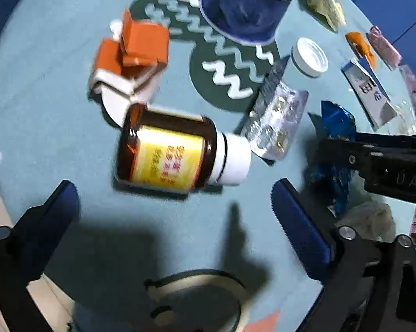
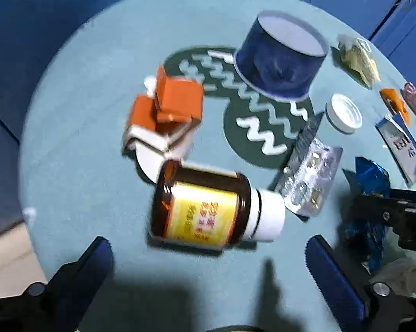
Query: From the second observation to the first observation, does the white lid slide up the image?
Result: Yes
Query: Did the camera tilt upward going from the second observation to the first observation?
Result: No
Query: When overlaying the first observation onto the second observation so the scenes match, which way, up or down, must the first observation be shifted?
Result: Down
